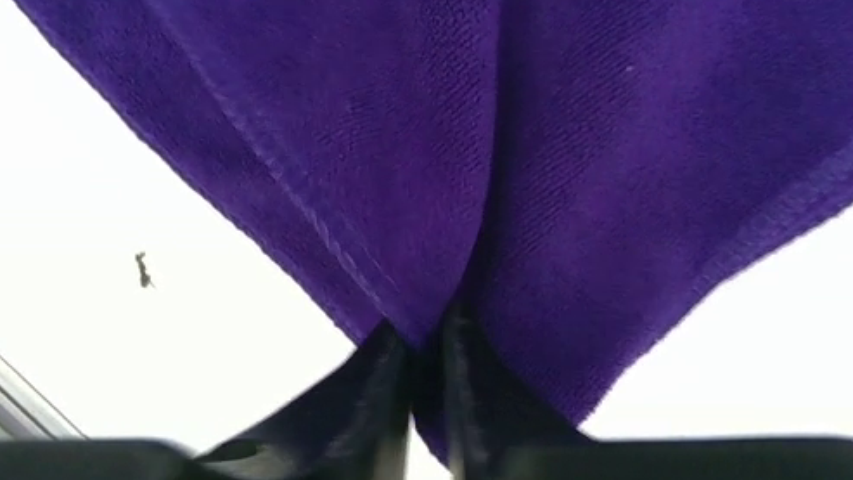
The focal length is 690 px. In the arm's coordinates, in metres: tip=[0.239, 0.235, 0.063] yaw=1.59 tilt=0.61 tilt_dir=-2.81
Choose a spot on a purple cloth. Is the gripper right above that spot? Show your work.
Purple cloth: pixel (551, 63)
Where the gripper would land: (462, 266)
Error right in the picture ≈ 0.023 m
Error up in the picture ≈ 0.054 m
Picture right, in the arm's axes = (cos(yaw), sin(yaw)) = (cos(1.59), sin(1.59)) = (-0.019, 1.000)
Picture up, in the arm's axes = (-sin(yaw), cos(yaw)) = (-1.000, -0.019)
Move = error right × picture right + error up × picture up = 0.023 × (-0.019, 1.000) + 0.054 × (-1.000, -0.019) = (-0.054, 0.022) m
Goal = tip + move = (0.239, 0.235) + (-0.054, 0.022) = (0.185, 0.257) m
Distance to move = √((-0.054)² + 0.022²) = 0.058 m
Lined up (within 0.02 m)? 0.058 ≥ 0.02, so no
